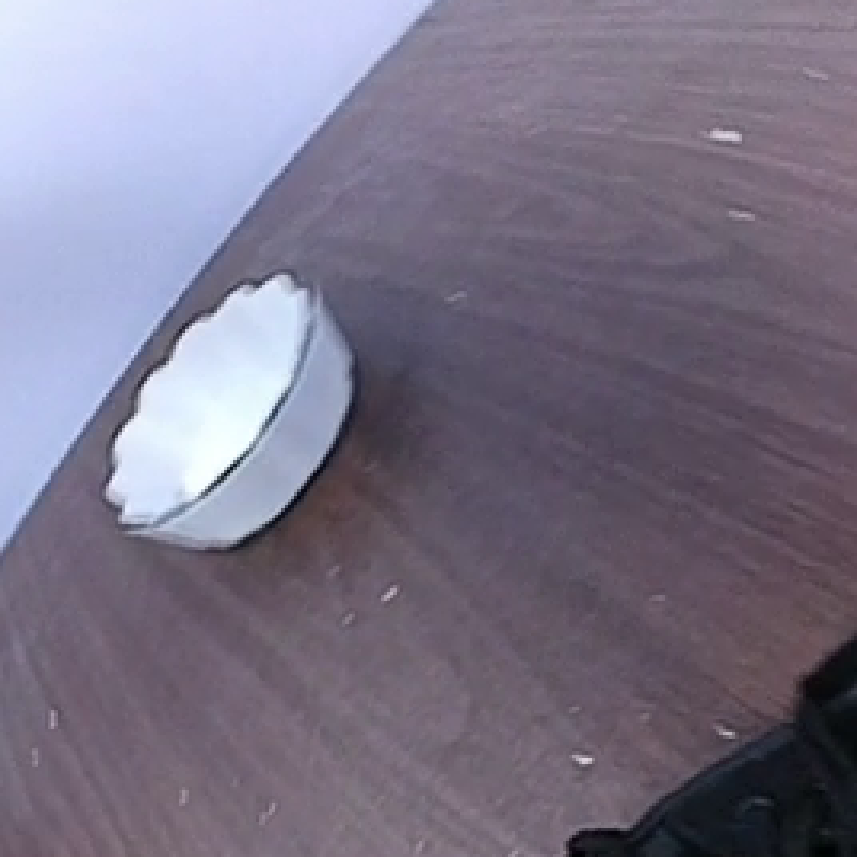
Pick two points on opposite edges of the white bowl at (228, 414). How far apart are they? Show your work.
True span ≈ 13.2 cm
Edges: (139, 536), (327, 310)
Span in the image = sqrt((327 - 139)^2 + (536 - 310)^2) = 294 px
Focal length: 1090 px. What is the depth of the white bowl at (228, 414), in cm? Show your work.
Depth = focal length * true span / span in the image = 1090 * 13.2 / 294 = 48.9 cm
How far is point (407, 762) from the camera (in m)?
0.368
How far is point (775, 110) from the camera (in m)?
0.428
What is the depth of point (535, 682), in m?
0.354
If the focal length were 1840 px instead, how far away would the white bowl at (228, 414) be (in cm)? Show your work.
Depth = focal length * true span / span in the image = 1840 * 13.2 / 294 = 82.6 cm
